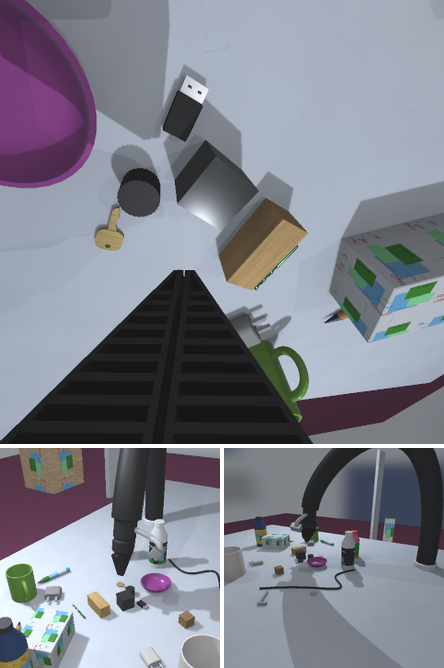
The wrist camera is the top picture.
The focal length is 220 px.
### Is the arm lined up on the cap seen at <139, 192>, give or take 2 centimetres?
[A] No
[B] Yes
A

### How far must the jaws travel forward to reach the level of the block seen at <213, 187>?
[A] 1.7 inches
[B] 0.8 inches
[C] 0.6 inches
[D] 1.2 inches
A

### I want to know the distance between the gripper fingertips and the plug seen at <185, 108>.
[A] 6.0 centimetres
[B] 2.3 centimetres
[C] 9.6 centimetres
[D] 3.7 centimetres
C

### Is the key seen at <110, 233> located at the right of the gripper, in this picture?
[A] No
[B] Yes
A

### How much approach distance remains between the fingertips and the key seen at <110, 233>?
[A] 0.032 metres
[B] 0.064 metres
B

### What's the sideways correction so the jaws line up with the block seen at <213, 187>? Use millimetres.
right: 14 millimetres

